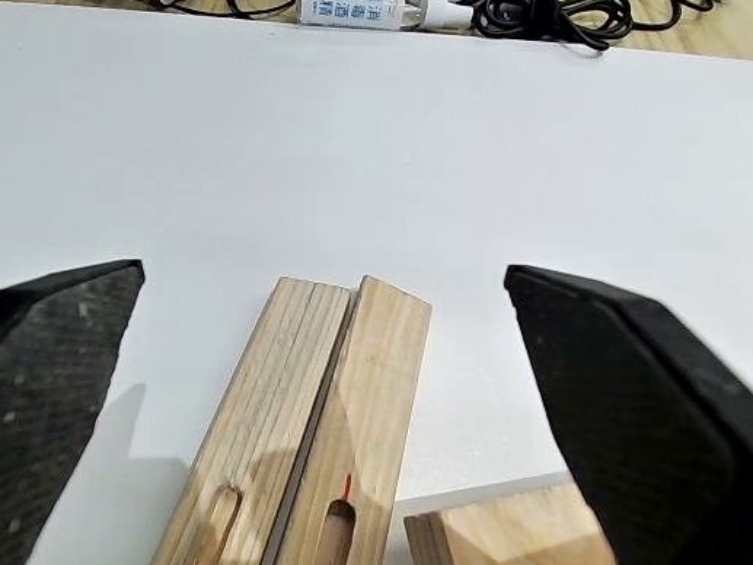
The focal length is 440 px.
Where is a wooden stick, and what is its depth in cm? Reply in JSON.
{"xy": [209, 552], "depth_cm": 15.3}
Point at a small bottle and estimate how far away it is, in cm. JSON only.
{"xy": [335, 2], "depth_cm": 34.3}
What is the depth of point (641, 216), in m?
0.264
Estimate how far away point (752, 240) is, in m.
0.255
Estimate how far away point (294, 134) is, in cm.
29.7
